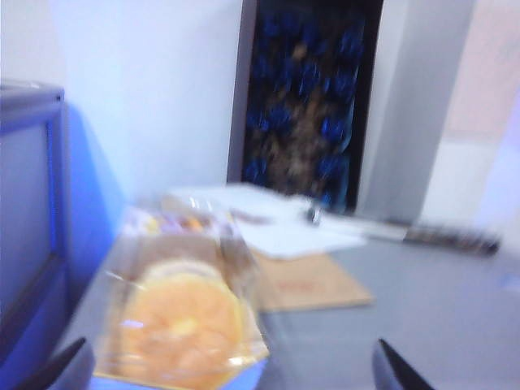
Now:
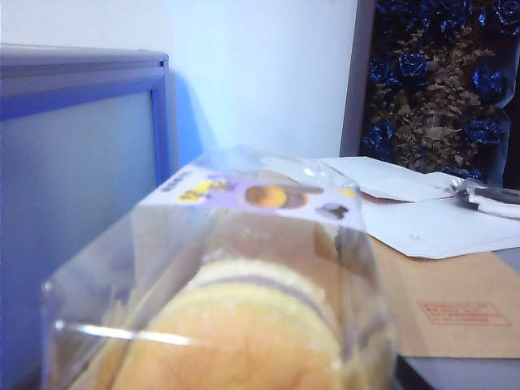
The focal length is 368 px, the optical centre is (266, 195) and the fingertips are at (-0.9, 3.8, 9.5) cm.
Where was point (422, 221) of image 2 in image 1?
[283, 234]
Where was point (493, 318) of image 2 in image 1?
[316, 288]
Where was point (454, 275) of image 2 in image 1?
[298, 267]
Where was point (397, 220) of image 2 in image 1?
[266, 234]
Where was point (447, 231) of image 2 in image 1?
[297, 241]
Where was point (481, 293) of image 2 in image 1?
[312, 275]
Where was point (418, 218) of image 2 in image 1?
[280, 232]
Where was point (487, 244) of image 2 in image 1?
[321, 248]
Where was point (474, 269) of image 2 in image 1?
[311, 262]
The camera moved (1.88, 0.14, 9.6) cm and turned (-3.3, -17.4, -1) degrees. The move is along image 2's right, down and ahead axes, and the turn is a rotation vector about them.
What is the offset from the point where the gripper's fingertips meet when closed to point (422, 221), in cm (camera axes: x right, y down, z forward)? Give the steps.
Same point in image 1: (283, 234)
Lens distortion: small
With the camera's turn undone = (283, 234) rotated by (3.3, 17.4, 1) degrees = (399, 216)
Parallax in x = 399 − 422 = -23 px
Pixels from centre = 399 − 266 = 133 px
Depth = (focal length × move right − pixels from centre × move ahead) ÷ parallax = (368 × 1.88 − 133 × 9.6) ÷ (-23) = (691.84 − 1276.8) ÷ (-23) = -584.96 ÷ (-23) = 25.4 cm
Right of the camera = (x − centre x) × depth ÷ focal length = (422 − 266) × 25.4 ÷ 368 = 10.8 cm
Down from the camera = (y − centre y) × depth ÷ focal length = (221 − 195) × 25.4 ÷ 368 = 1.8 cm
Offset = (right, down, depth) − fingertips = (10.8, 1.8, 25.4) − (-0.9, 3.8, 9.5) = (11.7, -2.0, 15.9) cm
Between the fingers? no
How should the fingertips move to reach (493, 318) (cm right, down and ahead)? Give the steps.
Same point in image 1: (316, 288)
Lens distortion: small
With the camera's turn undone = (316, 288) rotated by (3.3, 17.4, 1) degrees = (435, 275)
Parallax in x = 435 − 493 = -58 px
Pixels from centre = 435 − 266 = 169 px
Depth = (focal length × move right − pixels from centre × move ahead) ÷ parallax = (368 × 1.88 − 169 × 9.6) ÷ (-58) = (691.84 − 1622.4) ÷ (-58) = -930.56 ÷ (-58) = 16.0 cm
Right of the camera = (x − centre x) × depth ÷ focal length = (493 − 266) × 16.0 ÷ 368 = 9.9 cm
Down from the camera = (y − centre y) × depth ÷ focal length = (318 − 195) × 16.0 ÷ 368 = 5.3 cm
Offset = (right, down, depth) − fingertips = (9.9, 5.3, 16.0) − (-0.9, 3.8, 9.5) = (10.8, 1.5, 6.5) cm
Between the fingers? no
